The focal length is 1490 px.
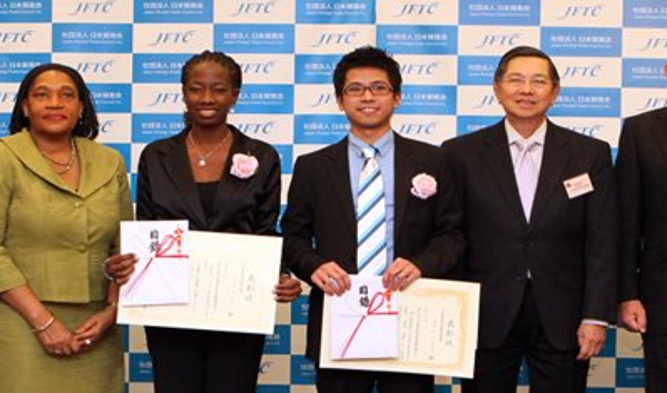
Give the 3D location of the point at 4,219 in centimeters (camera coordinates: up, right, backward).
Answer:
(-7, -97, -442)

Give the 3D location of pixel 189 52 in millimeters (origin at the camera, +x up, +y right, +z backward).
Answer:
(617, -617, -6414)

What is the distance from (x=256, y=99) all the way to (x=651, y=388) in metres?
2.40

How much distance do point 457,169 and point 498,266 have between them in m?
0.33

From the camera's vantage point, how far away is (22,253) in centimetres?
443

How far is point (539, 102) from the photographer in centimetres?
455

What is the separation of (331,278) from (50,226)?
85 cm

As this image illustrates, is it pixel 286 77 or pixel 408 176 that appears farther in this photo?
pixel 286 77

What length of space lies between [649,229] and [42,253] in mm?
1873

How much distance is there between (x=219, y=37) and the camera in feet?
21.1

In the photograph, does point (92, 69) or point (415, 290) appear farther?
point (92, 69)

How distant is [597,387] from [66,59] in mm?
2700

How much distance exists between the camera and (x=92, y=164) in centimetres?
455

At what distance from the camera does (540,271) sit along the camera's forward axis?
14.9 feet

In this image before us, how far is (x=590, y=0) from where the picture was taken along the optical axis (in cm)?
640

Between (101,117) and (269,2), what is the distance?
2.87 feet

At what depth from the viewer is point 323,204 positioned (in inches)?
178

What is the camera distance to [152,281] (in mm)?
4359

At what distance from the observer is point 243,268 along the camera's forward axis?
4379 millimetres

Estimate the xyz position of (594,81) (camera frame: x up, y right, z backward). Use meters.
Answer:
(0.50, 1.12, -6.41)

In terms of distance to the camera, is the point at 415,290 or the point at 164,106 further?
the point at 164,106
